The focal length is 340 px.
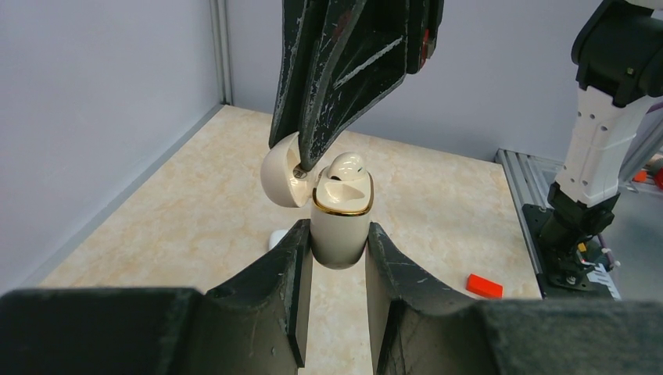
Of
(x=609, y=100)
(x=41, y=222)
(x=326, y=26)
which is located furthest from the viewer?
(x=41, y=222)

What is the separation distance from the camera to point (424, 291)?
0.075 metres

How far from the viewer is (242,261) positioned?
1.680ft

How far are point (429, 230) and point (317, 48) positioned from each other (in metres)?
0.524

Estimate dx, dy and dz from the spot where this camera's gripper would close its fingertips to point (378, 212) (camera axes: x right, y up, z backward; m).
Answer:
(0.078, -0.028, -0.483)

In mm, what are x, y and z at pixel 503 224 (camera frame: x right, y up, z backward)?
(323, -72, -650)

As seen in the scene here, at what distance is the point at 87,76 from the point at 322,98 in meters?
0.523

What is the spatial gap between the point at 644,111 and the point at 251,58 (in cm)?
76.9

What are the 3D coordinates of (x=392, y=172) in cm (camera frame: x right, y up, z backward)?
(12.1, 3.3, -73.5)

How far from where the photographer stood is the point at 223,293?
0.072 meters

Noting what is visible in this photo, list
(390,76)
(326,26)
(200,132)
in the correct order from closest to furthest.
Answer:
1. (326,26)
2. (390,76)
3. (200,132)

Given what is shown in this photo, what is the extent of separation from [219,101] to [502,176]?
0.736 metres

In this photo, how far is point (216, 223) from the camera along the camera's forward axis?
562 millimetres

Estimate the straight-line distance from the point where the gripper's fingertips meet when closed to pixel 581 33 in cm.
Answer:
40.2

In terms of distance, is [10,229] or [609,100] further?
[10,229]

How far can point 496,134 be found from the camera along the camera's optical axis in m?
0.844

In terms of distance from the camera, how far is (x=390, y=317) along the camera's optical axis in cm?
6.7

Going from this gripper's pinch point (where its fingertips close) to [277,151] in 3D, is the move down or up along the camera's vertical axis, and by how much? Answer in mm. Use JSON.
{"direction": "up", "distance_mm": 34}

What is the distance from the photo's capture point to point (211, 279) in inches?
18.97

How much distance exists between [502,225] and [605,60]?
14.10 inches

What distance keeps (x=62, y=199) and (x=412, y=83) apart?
0.715 meters

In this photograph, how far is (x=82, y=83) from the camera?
19.27 inches

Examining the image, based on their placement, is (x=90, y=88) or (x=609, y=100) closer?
(x=609, y=100)

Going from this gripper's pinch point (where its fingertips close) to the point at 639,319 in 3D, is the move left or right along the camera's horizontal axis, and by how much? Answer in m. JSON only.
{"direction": "right", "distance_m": 0.029}

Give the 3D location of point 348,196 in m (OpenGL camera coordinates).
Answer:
(0.004, -0.003, -0.126)

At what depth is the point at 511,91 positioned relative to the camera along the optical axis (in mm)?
771

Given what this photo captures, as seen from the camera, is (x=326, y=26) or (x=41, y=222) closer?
(x=326, y=26)
